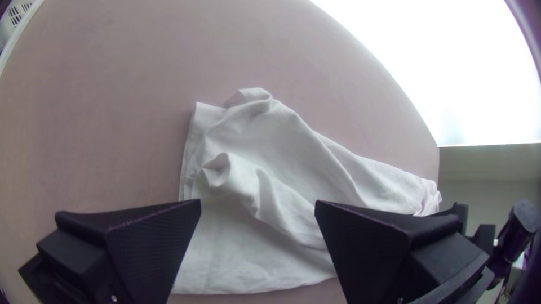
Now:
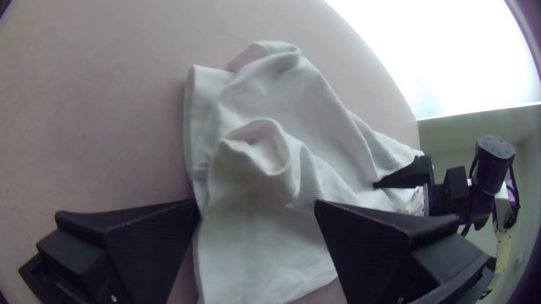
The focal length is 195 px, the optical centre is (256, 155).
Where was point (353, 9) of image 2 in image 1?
[371, 41]
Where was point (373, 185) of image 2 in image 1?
hidden
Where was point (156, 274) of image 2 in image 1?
on the gripper
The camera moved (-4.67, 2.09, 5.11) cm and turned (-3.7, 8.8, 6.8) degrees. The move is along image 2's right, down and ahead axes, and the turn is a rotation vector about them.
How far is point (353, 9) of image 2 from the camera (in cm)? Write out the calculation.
Same point in image 1: (371, 41)
Lens distortion: too large to triangulate
Depth by eye ≈ 34.9 cm
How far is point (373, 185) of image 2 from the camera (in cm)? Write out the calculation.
Same point in image 1: hidden, so can't triangulate
Depth by eye ≈ 19.9 cm
